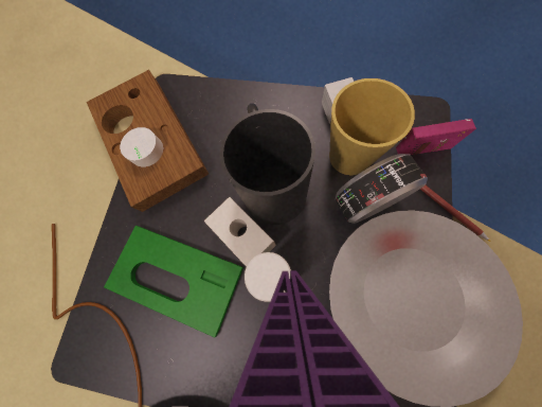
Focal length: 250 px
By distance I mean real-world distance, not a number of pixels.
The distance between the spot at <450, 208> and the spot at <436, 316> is 0.119 meters.
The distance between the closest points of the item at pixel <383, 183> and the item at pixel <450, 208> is 0.024 meters.
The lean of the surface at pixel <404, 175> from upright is 79°.
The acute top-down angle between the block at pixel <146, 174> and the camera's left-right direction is 59°.
